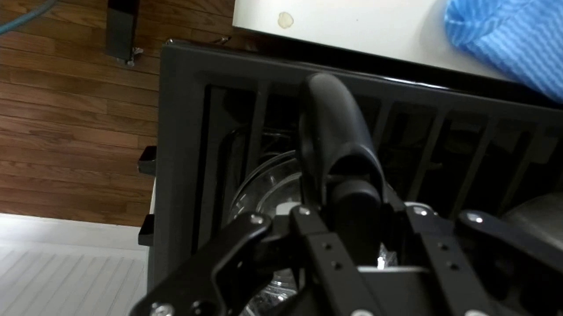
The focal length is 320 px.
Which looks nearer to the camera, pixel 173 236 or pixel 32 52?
pixel 173 236

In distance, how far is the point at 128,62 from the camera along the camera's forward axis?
106.7 cm

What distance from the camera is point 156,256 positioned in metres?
0.305

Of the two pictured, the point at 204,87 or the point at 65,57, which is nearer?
the point at 204,87

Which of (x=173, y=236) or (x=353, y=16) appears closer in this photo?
(x=353, y=16)

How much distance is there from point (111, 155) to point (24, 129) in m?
0.303

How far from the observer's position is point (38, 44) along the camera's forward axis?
1.083 meters

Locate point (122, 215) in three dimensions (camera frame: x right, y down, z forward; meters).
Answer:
(-0.678, 0.238, 1.365)

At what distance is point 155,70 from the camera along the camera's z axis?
45.54 inches

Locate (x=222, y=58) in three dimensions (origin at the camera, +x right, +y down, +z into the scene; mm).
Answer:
(-45, -75, 240)

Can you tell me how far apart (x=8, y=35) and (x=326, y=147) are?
1.363 metres

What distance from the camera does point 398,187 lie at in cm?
33.4

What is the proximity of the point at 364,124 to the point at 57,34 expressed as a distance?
127.5 cm

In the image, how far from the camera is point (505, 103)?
0.911 ft

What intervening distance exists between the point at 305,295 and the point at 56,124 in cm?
140.0

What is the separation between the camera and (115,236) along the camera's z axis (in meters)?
1.323

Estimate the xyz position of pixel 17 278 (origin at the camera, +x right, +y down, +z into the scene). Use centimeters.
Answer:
(-87.3, 39.4, 106.3)

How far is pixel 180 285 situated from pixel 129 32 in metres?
1.067

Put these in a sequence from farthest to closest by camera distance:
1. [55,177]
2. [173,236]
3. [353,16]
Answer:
[55,177]
[173,236]
[353,16]

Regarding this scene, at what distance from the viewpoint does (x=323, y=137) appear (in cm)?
15.7

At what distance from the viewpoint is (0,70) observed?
1103mm

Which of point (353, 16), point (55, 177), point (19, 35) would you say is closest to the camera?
point (353, 16)

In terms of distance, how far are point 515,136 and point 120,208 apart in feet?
4.567
